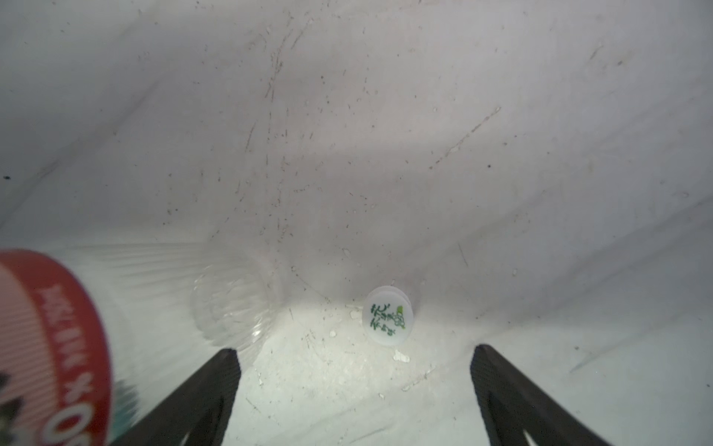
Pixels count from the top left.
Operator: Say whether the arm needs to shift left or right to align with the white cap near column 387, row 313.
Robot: Right
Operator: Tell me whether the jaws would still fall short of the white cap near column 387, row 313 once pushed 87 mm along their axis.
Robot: Nope
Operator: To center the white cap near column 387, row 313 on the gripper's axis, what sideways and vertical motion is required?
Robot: Right: 19 mm, down: 23 mm
